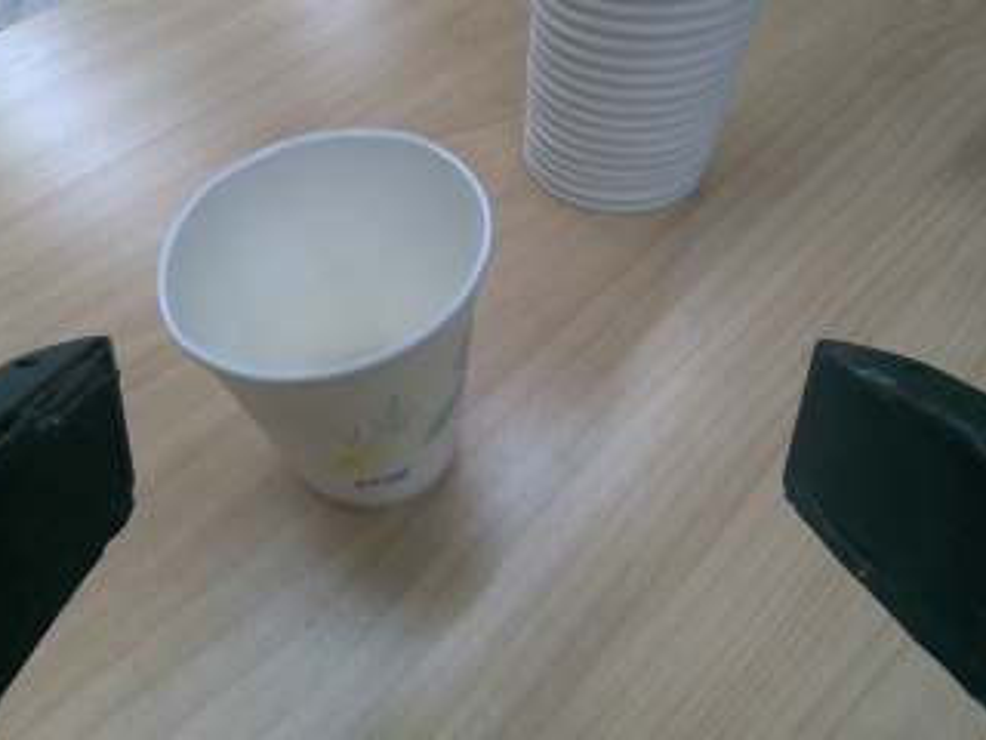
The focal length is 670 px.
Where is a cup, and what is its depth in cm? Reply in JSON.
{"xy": [328, 251], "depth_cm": 18.3}
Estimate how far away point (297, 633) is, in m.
0.174
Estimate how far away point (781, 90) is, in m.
0.289
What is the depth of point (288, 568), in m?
0.184
